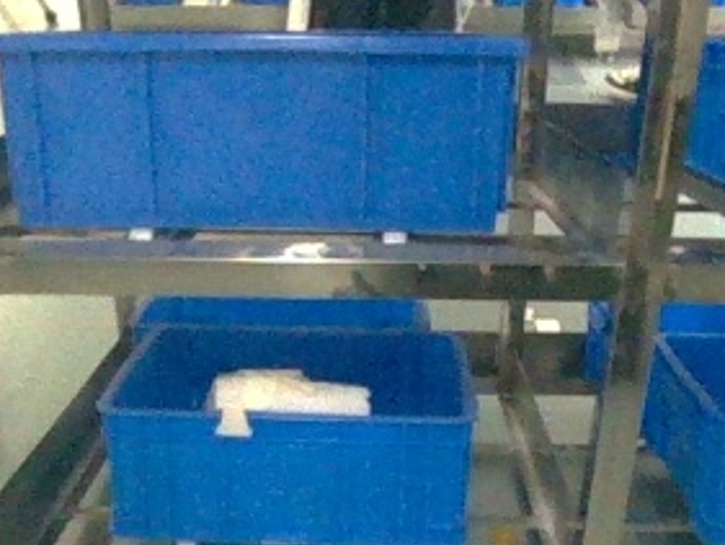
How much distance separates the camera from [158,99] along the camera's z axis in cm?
93.1

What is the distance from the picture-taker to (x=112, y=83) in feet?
3.059

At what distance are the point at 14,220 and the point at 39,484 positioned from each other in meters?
0.460

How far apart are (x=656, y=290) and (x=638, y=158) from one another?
120 mm

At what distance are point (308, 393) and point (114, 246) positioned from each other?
309 mm

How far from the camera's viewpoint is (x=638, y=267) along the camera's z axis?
2.955ft

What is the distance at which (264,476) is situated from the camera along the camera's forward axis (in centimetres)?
115.8

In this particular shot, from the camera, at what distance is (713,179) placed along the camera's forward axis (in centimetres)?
132.1

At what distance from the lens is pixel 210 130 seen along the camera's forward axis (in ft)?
3.076

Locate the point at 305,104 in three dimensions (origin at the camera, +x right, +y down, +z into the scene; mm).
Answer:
(-49, -145, 927)

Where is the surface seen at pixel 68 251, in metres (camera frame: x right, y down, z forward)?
(-0.261, -0.017, 0.936)

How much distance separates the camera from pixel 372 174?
944mm

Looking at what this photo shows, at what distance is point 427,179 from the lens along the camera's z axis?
3.099ft

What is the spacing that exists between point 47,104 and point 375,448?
1.612 feet

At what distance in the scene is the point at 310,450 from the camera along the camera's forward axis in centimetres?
114.3

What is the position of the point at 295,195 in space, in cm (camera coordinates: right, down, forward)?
(-6.0, -6.8, 95.4)
